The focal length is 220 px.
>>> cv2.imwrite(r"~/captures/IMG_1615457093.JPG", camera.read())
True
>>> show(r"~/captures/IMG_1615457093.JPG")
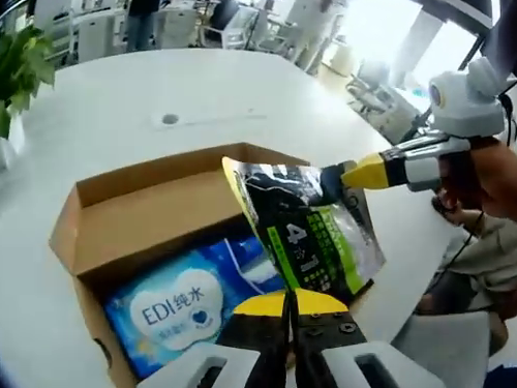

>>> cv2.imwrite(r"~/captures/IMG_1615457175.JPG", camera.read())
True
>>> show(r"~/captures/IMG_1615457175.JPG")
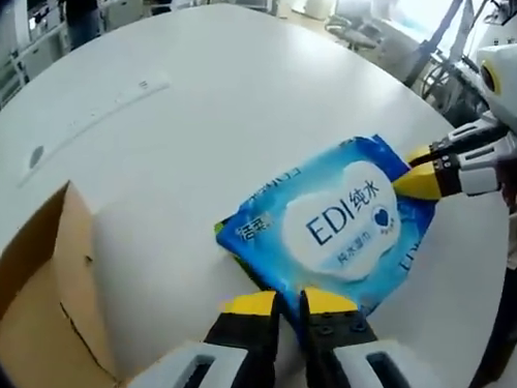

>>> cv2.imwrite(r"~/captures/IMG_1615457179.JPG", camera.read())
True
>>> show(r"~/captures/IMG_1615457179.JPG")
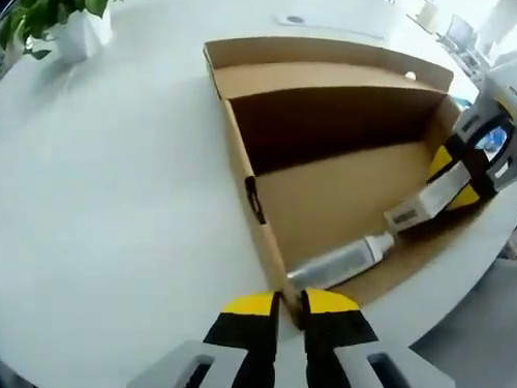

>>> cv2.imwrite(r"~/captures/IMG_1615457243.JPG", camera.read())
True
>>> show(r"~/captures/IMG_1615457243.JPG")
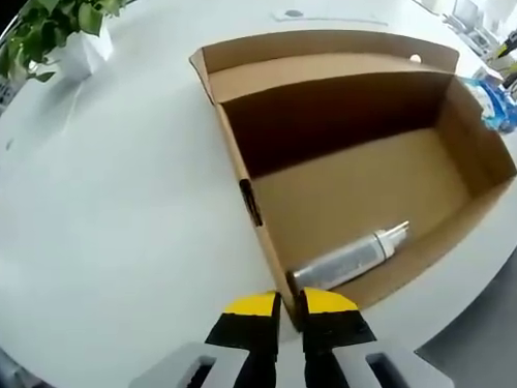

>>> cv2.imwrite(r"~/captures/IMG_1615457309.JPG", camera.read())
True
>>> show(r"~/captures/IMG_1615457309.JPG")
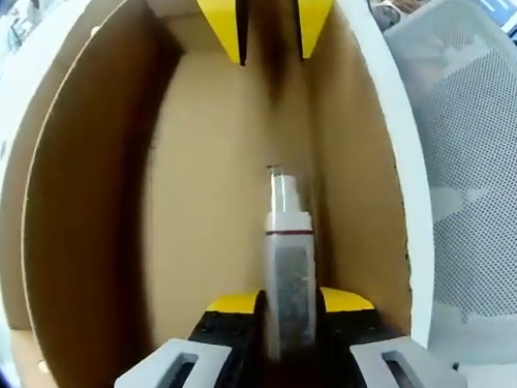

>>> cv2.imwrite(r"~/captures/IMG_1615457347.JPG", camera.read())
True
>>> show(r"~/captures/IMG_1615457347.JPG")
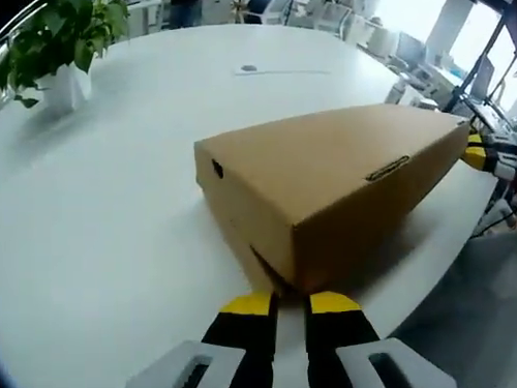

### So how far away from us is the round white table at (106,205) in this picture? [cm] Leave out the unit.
24.4

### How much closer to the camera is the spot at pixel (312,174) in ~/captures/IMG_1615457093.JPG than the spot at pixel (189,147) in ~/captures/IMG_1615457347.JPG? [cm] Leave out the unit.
13.5

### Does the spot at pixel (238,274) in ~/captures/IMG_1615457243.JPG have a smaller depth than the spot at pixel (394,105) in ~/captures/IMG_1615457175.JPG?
yes

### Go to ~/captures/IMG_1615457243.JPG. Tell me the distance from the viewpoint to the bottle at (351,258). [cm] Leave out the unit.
15.8

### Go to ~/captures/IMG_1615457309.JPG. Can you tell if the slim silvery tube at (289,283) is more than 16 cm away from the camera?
no

